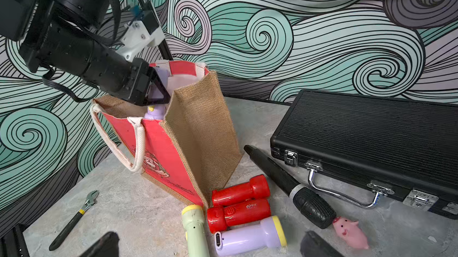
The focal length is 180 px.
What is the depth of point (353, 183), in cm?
34.5
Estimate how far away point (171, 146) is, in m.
0.307
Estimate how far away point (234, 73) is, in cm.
67.4
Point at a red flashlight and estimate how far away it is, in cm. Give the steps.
Position in the image: (251, 211)
Edge pixels: (207, 221), (269, 206)
Apparent size = sqrt((269 - 207)^2 + (221 - 206)^2) = 64 px
Real size: about 12.3 cm
Distance from the camera = focal length * real size / apparent size = 180 * 12.3 / 64 = 34.6 cm
